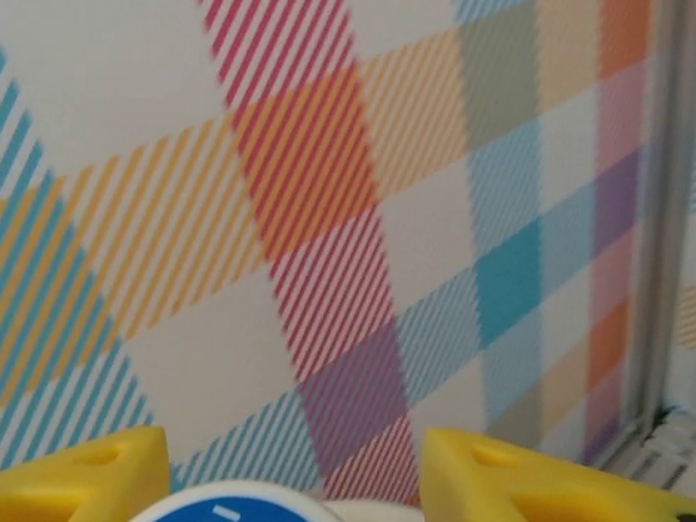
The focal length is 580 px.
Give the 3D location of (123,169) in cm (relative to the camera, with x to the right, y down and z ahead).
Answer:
(-10.0, -4.1, 25.1)

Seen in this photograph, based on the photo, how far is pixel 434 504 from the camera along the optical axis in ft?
0.29

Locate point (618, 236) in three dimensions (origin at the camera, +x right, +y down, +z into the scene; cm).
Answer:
(27.1, -2.5, 61.4)

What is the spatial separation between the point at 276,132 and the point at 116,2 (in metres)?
0.10

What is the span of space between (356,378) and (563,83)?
280 millimetres

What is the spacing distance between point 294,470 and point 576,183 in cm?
34.2

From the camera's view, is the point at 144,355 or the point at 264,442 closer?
the point at 144,355

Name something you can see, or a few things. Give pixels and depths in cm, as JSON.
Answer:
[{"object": "checked wall", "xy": [270, 101], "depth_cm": 29.2}]

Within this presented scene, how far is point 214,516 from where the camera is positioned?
67 mm

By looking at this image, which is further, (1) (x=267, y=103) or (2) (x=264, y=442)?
(2) (x=264, y=442)

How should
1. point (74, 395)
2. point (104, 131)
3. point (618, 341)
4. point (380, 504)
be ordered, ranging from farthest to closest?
1. point (618, 341)
2. point (380, 504)
3. point (74, 395)
4. point (104, 131)

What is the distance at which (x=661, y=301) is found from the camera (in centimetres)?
67.8

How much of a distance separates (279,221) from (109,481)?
0.25 m

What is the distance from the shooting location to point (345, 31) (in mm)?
311

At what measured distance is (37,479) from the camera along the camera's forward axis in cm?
7.0

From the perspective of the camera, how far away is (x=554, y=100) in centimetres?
46.5

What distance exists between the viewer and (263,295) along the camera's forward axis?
325 millimetres

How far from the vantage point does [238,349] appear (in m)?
0.32
